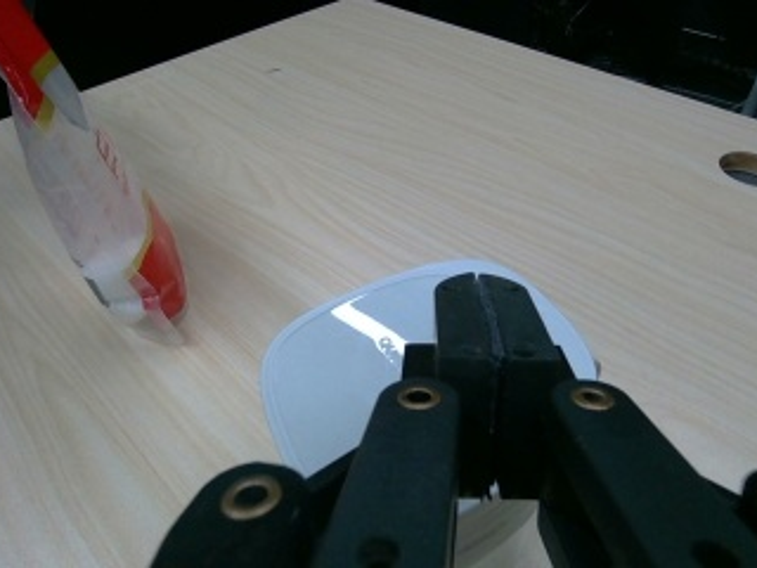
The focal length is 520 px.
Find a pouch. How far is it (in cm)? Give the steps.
Position in the image: (95, 202)
Edges: (30, 177), (102, 131)
Apparent size = sqrt((102 - 30)^2 + (177 - 131)^2) = 85 px
Real size ≈ 3.6 cm
Distance = focal length * real size / apparent size = 520 * 3.6 / 85 = 22.0 cm
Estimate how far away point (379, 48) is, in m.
0.57
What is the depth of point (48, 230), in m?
0.36
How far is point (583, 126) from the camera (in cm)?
45.1
